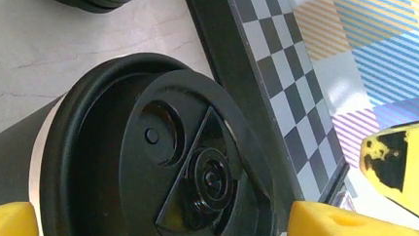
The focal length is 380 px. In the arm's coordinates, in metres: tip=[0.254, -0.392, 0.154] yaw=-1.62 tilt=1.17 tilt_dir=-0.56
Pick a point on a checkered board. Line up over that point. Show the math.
Checkered board: at (263, 29)
Spot straight below the gripper: (142, 225)
Gap right in the picture ≈ 0.255 m
Gap up in the picture ≈ 0.225 m
Picture right, in the arm's axes = (cos(yaw), sin(yaw)) = (cos(-1.62), sin(-1.62)) = (-0.049, -0.999)
Picture up, in the arm's axes = (-sin(yaw), cos(yaw)) = (0.999, -0.049)
Move = gap right × picture right + gap up × picture up = 0.255 × (-0.049, -0.999) + 0.225 × (0.999, -0.049) = (0.212, -0.266) m
New position = tip + move = (0.254, -0.392) + (0.212, -0.266) = (0.466, -0.658) m
Length of the move = √(0.212² + (-0.266)²) = 0.340 m
Lined up before moving (within 0.02 m)? 0.340 ≥ 0.02, so no
